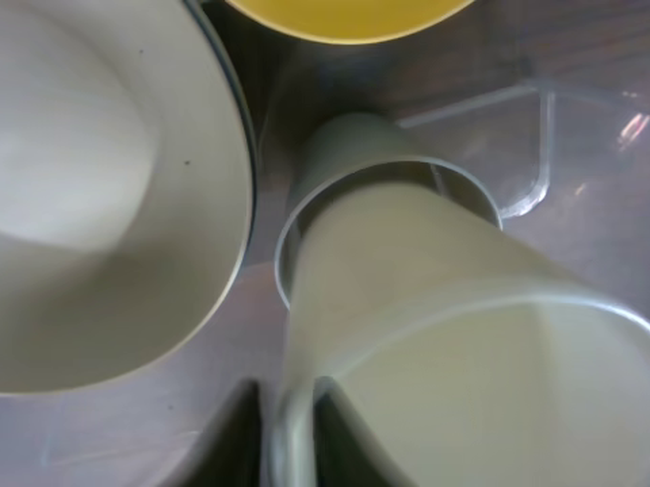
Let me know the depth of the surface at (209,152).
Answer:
6.9 in.
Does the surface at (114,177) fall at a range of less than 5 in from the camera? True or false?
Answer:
False.
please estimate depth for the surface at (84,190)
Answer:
7.7 in.
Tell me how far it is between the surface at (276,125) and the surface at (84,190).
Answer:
3.7 in.
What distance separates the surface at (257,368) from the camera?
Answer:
12.0 in.
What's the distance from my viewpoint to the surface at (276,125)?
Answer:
8.4 in.
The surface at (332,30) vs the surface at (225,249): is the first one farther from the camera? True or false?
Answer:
False.
